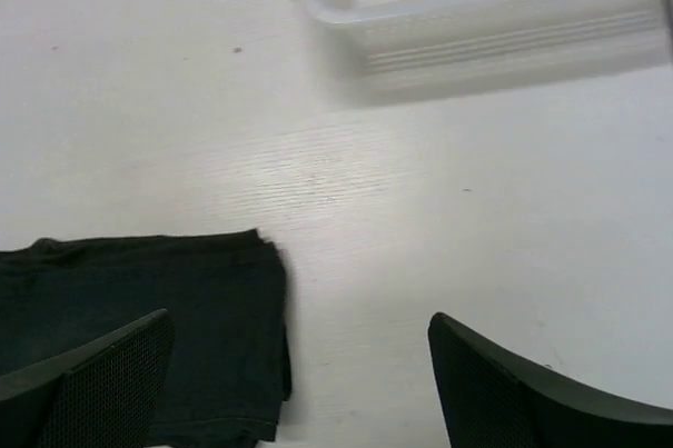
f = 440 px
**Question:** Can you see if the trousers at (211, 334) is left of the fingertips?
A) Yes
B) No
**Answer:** A

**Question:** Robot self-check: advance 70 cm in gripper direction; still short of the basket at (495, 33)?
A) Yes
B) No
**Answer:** B

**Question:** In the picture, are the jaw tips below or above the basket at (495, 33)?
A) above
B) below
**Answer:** B

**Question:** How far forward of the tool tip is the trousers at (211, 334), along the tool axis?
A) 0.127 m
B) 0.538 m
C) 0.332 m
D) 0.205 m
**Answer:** A

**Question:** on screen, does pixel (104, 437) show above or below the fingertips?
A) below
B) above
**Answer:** A

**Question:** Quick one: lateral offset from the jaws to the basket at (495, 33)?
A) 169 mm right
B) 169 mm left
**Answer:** A

